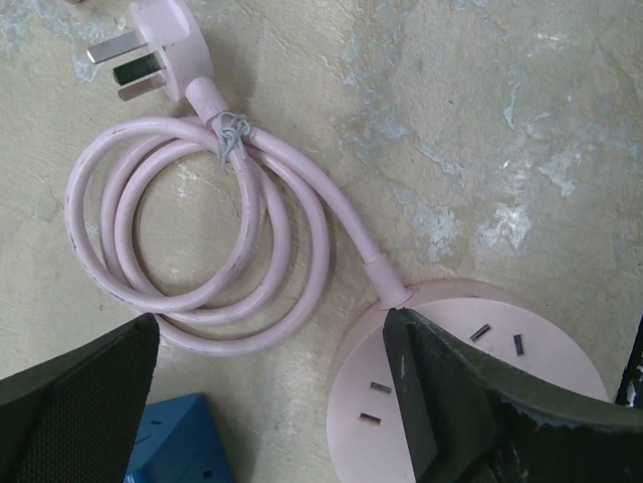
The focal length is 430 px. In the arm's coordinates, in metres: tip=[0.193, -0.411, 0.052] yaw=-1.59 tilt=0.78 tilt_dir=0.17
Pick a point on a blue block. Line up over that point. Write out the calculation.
Blue block: at (176, 443)
Where the gripper would land: (296, 296)
Gap right in the picture: about -0.041 m
Gap up in the picture: about -0.052 m
Picture right, in the arm's axes = (cos(yaw), sin(yaw)) = (cos(-1.59), sin(-1.59)) = (-0.019, -1.000)
Picture up, in the arm's axes = (-sin(yaw), cos(yaw)) = (1.000, -0.019)
Move = gap right * picture right + gap up * picture up = -0.041 * (-0.019, -1.000) + (-0.052) * (1.000, -0.019) = (-0.051, 0.042) m
Target = tip + move = (0.193, -0.411) + (-0.051, 0.042) = (0.142, -0.369) m
Length of the move = sqrt((-0.051)^2 + 0.042^2) = 0.066 m
Lined up already (within 0.02 m)? 0.066 >= 0.02, so no
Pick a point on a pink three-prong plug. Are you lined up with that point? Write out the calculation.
Pink three-prong plug: at (157, 55)
Where the gripper would land: (296, 296)
Gap right in the picture: about -0.045 m
Gap up in the picture: about 0.090 m
Picture right, in the arm's axes = (cos(yaw), sin(yaw)) = (cos(-1.59), sin(-1.59)) = (-0.019, -1.000)
Picture up, in the arm's axes = (-sin(yaw), cos(yaw)) = (1.000, -0.019)
Move = gap right * picture right + gap up * picture up = -0.045 * (-0.019, -1.000) + 0.090 * (1.000, -0.019) = (0.091, 0.043) m
Target = tip + move = (0.193, -0.411) + (0.091, 0.043) = (0.284, -0.368) m
Length of the move = sqrt(0.091^2 + 0.043^2) = 0.101 m
Lined up (within 0.02 m)? 0.101 >= 0.02, so no
